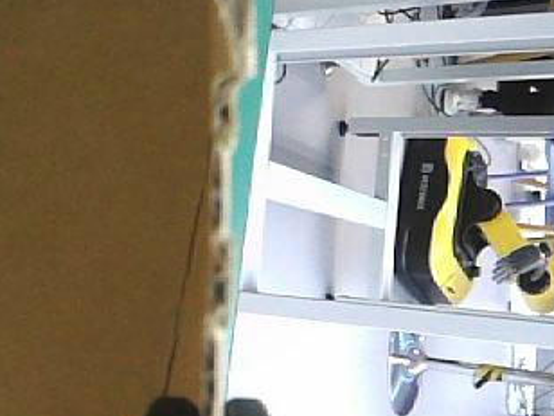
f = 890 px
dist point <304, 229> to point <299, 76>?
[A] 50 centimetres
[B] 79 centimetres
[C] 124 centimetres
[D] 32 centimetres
[A]

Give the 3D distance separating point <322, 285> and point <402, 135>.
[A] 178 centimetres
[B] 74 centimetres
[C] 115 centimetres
[B]

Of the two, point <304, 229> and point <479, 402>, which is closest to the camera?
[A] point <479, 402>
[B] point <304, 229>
[B]

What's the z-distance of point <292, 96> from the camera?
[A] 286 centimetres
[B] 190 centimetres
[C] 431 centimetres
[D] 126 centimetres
[A]

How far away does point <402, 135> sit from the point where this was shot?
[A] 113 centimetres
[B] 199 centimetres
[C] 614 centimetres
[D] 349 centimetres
[D]

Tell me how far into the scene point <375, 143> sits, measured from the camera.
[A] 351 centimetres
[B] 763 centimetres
[A]

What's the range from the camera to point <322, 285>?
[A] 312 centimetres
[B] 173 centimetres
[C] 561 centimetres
[A]

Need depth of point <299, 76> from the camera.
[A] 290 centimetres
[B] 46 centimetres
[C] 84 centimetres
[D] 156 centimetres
[A]

